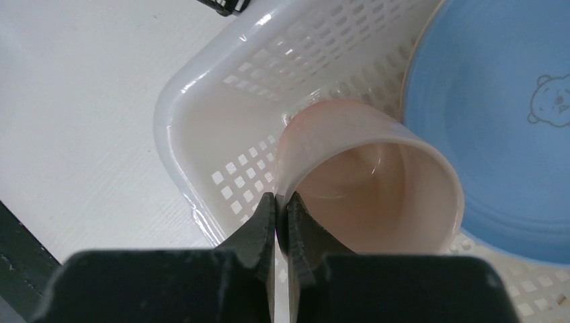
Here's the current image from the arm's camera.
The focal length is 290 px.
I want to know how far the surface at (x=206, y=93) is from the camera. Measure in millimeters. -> Approx. 145 millimeters.
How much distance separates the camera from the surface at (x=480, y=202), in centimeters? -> Approx. 20.1 centimeters.
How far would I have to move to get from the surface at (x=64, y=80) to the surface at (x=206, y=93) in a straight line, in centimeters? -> Approx. 22.3 centimeters.
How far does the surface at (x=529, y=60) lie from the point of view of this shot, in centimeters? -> Approx. 17.8 centimeters.
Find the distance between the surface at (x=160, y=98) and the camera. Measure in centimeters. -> Approx. 14.5 centimeters.
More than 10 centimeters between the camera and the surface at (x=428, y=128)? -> Yes.
